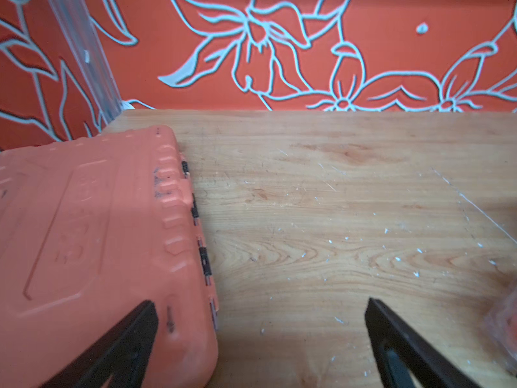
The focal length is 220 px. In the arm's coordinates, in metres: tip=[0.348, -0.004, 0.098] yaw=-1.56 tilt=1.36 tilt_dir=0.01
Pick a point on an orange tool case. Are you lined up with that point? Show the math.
Orange tool case: at (74, 239)
Going straight down, the gripper lands at: (259, 369)
Gap right in the picture ≈ -0.133 m
Gap up in the picture ≈ 0.058 m
Picture right, in the arm's axes = (cos(yaw), sin(yaw)) = (cos(-1.56), sin(-1.56)) = (0.011, -1.000)
Picture up, in the arm's axes = (-sin(yaw), cos(yaw)) = (1.000, 0.011)
Move = gap right × picture right + gap up × picture up = -0.133 × (0.011, -1.000) + 0.058 × (1.000, 0.011) = (0.057, 0.134) m
New position = tip + move = (0.348, -0.004) + (0.057, 0.134) = (0.405, 0.130) m
Distance to move = √(0.057² + 0.134²) = 0.146 m
Lined up (within 0.02 m)? 0.146 ≥ 0.02, so no
